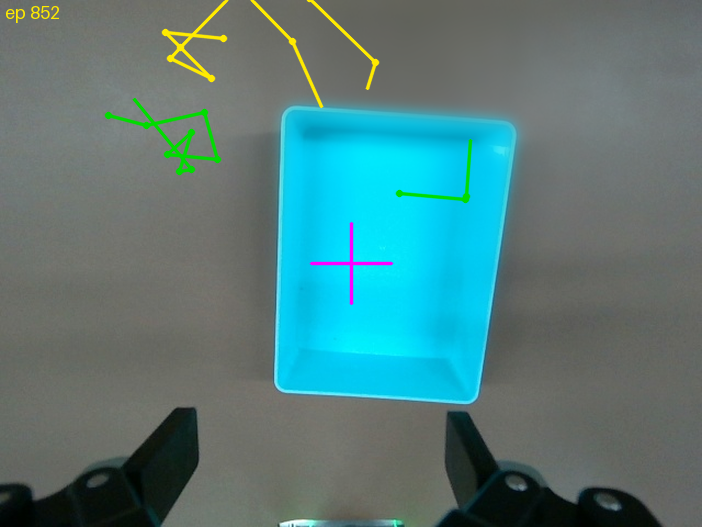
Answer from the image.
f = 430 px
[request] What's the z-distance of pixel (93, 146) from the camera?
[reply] 52.6 cm, roughly.
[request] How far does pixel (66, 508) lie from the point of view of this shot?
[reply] Somewhere near 9.8 cm.
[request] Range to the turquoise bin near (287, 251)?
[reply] The depth is 48.2 cm.
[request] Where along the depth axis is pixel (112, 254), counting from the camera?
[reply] Around 55.5 cm.
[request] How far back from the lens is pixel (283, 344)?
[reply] Somewhere near 49.6 cm.
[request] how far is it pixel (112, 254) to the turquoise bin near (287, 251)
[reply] It's about 25.4 cm.
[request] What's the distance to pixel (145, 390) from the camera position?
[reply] Depth: 59.7 cm.
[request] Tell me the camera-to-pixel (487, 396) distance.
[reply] Looks like 59.1 cm.
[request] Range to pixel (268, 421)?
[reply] Roughly 60.6 cm.
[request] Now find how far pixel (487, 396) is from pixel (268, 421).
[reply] Approximately 31.2 cm.
